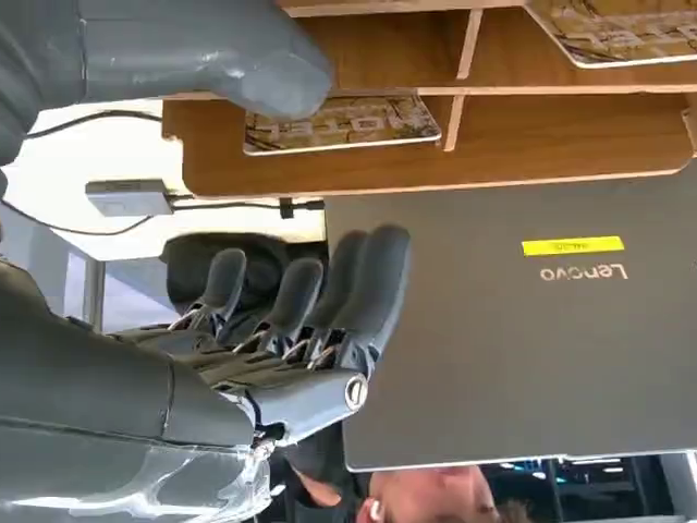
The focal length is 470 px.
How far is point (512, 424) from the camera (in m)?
0.29
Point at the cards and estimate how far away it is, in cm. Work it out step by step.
Position in the image: (343, 122)
Endpoints: (244, 129), (432, 114)
Apparent span = √((432 - 244)² + (129 - 114)²) = 189 px
Real span ≈ 5.6 cm
Depth = focal length × real span / apparent span = 470 × 5.6 / 189 = 13.9 cm
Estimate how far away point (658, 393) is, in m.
0.30
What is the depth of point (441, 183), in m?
0.18
